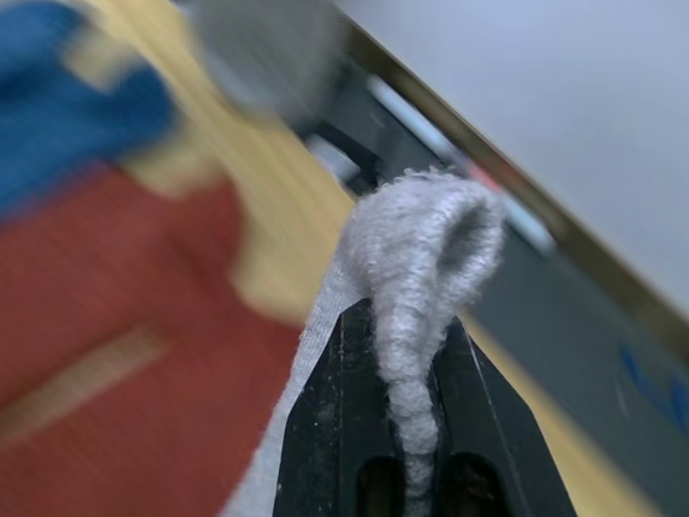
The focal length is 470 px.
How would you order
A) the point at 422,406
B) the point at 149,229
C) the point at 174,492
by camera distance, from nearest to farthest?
the point at 422,406 → the point at 174,492 → the point at 149,229

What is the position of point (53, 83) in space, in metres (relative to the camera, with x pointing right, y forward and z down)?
(-0.156, 0.252, -0.094)

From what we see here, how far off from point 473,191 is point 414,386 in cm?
3.0

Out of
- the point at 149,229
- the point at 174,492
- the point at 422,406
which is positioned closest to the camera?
the point at 422,406

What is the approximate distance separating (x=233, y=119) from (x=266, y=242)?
0.09 meters

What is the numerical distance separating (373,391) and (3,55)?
0.30 meters

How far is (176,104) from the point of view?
0.858 feet

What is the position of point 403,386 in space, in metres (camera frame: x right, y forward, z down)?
(0.008, 0.061, 0.017)

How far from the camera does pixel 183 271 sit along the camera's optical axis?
200 mm

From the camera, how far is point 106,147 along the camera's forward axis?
237 mm

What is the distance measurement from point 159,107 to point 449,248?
0.23 m

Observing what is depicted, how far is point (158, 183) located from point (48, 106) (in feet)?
0.24

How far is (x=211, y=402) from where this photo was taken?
16.7cm

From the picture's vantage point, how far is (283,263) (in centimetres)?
21.0

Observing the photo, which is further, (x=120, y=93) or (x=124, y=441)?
(x=120, y=93)

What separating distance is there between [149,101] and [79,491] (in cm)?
19.2

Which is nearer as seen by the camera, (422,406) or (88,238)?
(422,406)

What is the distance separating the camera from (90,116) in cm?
23.9

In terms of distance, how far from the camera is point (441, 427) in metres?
0.06

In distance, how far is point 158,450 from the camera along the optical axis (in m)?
0.16

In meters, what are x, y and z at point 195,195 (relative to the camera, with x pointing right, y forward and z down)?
(-0.070, 0.222, -0.030)

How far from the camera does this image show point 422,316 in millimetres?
65
